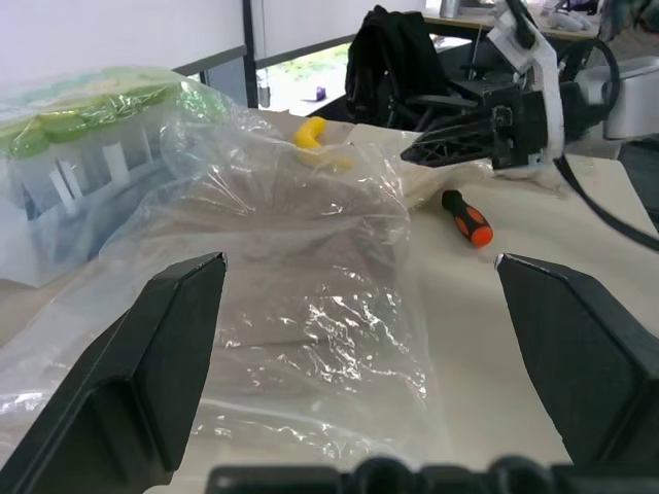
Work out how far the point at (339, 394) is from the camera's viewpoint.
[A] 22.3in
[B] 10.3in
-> [B]
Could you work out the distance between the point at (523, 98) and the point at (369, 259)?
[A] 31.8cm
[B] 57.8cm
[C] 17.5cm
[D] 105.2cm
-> [C]
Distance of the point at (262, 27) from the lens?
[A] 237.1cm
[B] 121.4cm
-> [B]
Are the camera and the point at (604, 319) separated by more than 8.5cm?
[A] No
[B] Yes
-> [A]
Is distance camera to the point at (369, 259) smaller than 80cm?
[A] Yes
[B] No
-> [A]
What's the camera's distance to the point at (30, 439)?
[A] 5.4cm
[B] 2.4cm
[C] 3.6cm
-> [A]
